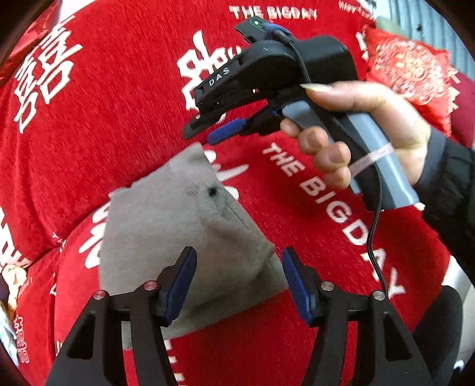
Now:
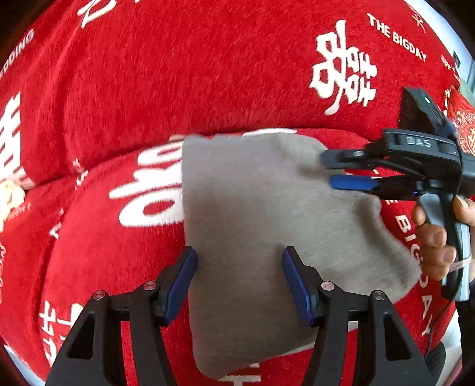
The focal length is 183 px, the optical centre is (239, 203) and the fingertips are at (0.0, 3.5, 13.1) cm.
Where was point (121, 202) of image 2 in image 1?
[86, 254]
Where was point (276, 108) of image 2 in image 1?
[168, 140]
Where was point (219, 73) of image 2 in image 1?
[114, 136]
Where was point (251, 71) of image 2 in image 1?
[135, 123]
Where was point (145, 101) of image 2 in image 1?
[78, 177]
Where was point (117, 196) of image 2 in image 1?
[83, 250]
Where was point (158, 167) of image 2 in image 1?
[105, 220]
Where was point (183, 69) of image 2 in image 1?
[91, 144]
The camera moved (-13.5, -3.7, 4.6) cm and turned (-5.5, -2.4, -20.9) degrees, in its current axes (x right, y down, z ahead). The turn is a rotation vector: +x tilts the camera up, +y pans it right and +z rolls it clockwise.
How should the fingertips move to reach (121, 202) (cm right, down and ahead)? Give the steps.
In image 1: (86, 254)
Lens distortion: too large to triangulate
Depth ≈ 23.1 cm
Right of the camera ≈ -17.5 cm
Down from the camera ≈ -0.1 cm
Offset = (right, down, depth) - fingertips = (-17.5, -0.1, 23.1) - (0.0, 3.5, 13.1) = (-17.5, -3.6, 10.0) cm
Between the fingers? no
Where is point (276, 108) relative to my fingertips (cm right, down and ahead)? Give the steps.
In image 1: (168, 140)
Lens distortion: too large to triangulate
Depth ≈ 28.7 cm
Right of the camera ≈ 6.4 cm
Down from the camera ≈ -16.6 cm
Offset = (right, down, depth) - fingertips = (6.4, -16.6, 28.7) - (0.0, 3.5, 13.1) = (6.4, -20.1, 15.6) cm
Between the fingers? no
